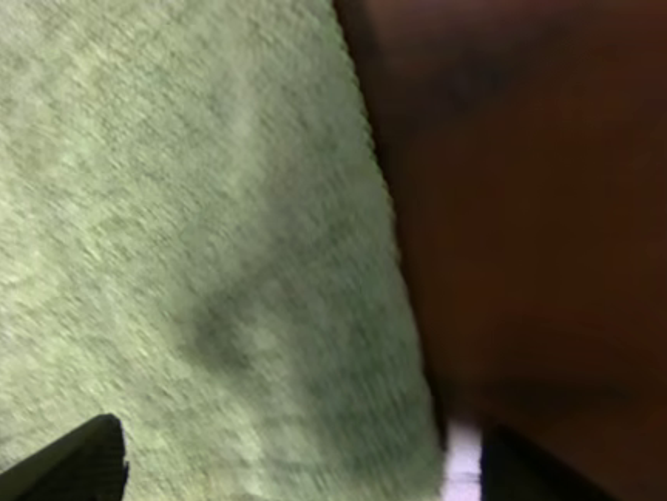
claw tip to the green cloth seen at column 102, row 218 distance: 6.9 cm
